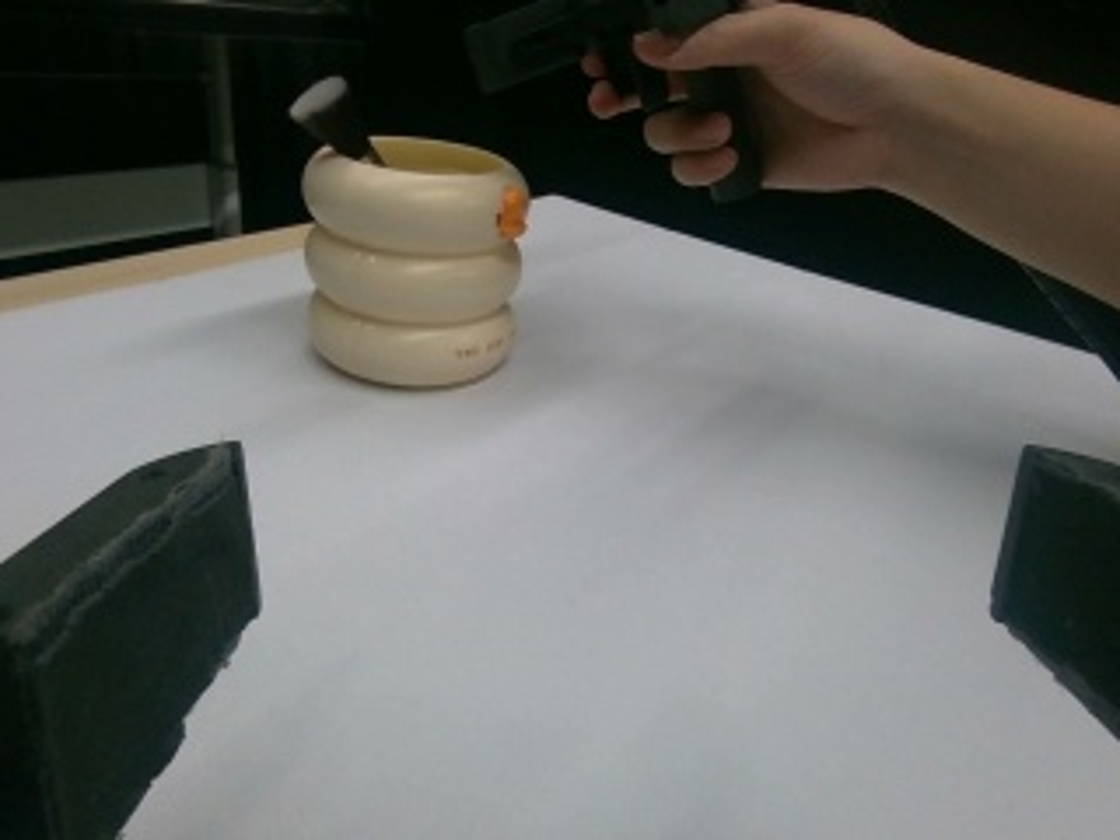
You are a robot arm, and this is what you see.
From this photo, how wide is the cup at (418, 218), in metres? 0.097
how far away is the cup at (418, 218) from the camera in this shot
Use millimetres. 316
